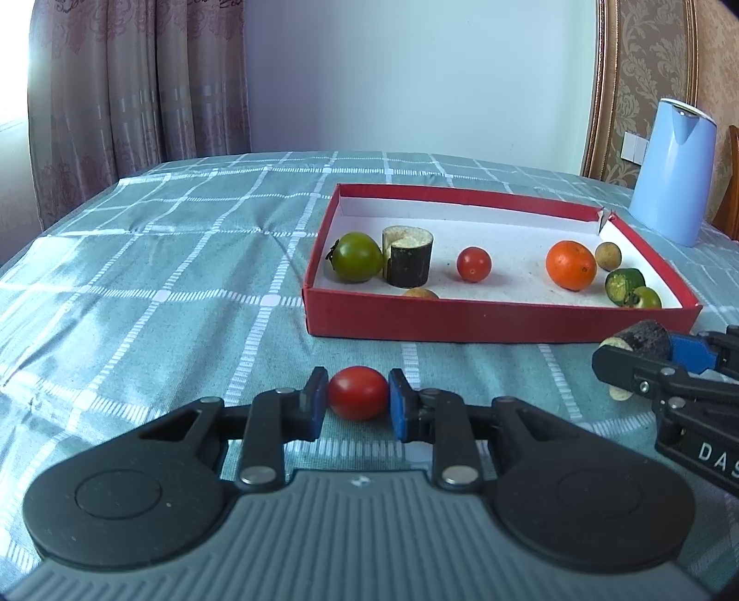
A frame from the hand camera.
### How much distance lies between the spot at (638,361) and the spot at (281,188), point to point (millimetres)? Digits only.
424

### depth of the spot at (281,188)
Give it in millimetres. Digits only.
430

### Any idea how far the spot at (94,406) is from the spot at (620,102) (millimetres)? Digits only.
1279

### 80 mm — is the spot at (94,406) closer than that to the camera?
no

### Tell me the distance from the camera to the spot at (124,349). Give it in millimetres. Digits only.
183

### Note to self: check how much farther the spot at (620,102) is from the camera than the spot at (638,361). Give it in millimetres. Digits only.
589

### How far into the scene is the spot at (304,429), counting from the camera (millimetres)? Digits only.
100

